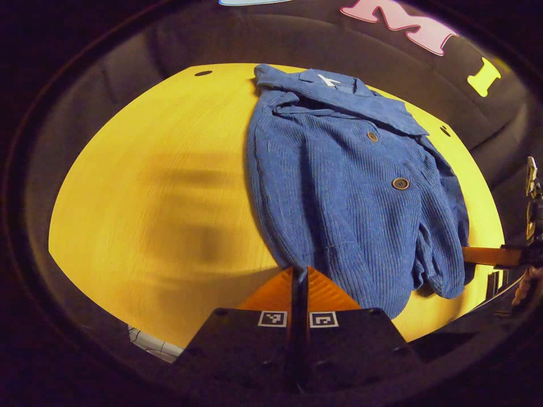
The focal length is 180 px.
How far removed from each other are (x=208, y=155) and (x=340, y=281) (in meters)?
0.211

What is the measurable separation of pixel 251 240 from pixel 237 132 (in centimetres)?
16.7

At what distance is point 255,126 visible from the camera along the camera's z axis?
0.740ft

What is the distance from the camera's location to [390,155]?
216 millimetres

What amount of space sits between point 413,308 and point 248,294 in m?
0.188

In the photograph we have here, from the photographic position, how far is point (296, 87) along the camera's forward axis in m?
0.251

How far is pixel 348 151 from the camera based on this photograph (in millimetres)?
206

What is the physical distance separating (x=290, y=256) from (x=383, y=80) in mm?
668

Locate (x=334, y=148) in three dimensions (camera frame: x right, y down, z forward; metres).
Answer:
(0.076, -0.078, 0.206)

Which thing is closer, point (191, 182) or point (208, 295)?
point (208, 295)

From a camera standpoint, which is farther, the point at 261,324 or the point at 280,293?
the point at 280,293

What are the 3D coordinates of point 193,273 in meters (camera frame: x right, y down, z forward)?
(-0.074, 0.072, 0.144)

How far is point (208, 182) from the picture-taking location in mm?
191

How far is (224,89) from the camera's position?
0.307 meters

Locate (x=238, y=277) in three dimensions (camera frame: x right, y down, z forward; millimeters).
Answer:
(-31, 73, 145)

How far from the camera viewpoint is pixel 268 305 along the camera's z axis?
90 mm

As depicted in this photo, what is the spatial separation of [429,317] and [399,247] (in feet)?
0.462

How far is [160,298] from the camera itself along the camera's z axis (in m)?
0.128

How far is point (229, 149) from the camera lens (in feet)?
0.707

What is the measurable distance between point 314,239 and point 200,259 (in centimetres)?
10.8

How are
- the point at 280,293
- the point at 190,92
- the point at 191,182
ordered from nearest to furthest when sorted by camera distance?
1. the point at 280,293
2. the point at 191,182
3. the point at 190,92

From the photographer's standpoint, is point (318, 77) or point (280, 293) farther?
point (318, 77)

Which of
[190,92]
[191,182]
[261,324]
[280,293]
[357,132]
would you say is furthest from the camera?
[190,92]
